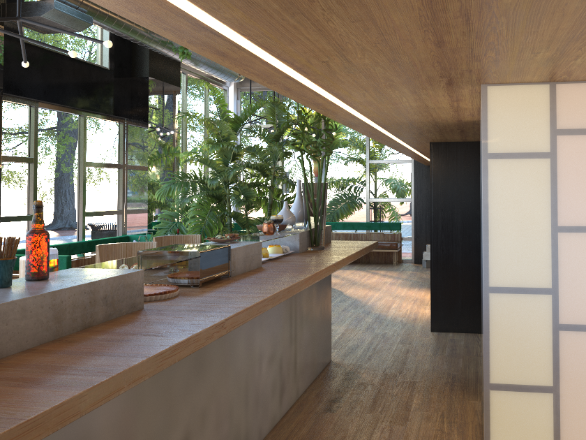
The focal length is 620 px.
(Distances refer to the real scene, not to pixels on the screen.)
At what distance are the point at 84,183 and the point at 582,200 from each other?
7482 millimetres

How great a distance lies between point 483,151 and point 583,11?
128 cm

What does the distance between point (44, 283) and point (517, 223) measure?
2032mm

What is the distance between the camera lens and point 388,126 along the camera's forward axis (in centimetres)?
495

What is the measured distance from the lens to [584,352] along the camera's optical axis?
2839 mm

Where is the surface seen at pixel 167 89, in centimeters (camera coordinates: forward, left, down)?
(1031, 204, -213)

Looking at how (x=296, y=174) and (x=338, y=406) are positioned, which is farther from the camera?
(x=296, y=174)

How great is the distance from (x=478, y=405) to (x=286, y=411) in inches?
52.7

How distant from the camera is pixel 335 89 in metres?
3.13

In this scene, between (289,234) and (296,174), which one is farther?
(296,174)

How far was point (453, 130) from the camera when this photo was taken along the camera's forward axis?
5.19 m

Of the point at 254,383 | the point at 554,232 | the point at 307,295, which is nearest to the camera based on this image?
the point at 554,232

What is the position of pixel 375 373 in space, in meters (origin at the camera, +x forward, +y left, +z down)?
(5.19, -0.69, 1.26)

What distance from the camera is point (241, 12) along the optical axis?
180cm

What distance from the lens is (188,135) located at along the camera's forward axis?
39.4 ft

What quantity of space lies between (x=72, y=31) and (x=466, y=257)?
5.10 m

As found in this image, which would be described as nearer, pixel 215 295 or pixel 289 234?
pixel 215 295

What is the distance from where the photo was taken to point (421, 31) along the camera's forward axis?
1958mm

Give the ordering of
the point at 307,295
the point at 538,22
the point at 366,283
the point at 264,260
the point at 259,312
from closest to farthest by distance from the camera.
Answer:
1. the point at 538,22
2. the point at 259,312
3. the point at 264,260
4. the point at 307,295
5. the point at 366,283

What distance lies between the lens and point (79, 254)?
882cm

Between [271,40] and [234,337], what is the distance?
5.97ft

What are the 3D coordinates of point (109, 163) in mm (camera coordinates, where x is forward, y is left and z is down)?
(9513, 2691, -845)

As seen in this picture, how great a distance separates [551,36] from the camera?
77.6 inches
